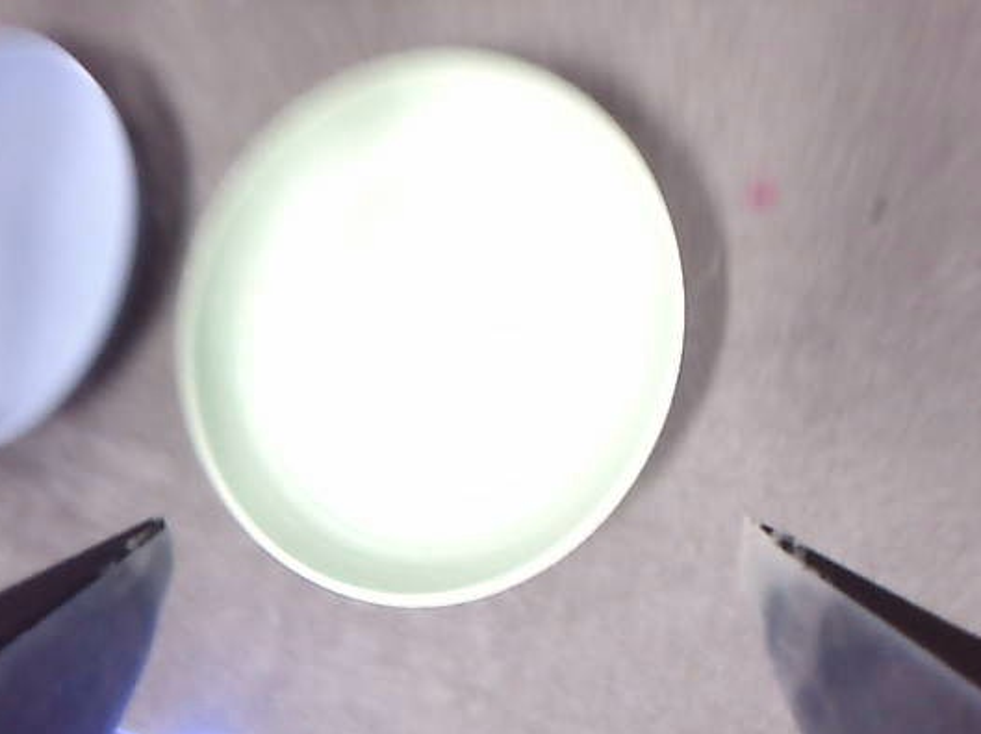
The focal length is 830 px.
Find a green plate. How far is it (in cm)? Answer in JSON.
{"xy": [434, 319], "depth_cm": 32.6}
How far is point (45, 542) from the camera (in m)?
0.39
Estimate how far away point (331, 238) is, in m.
0.35
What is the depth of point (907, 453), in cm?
26.1
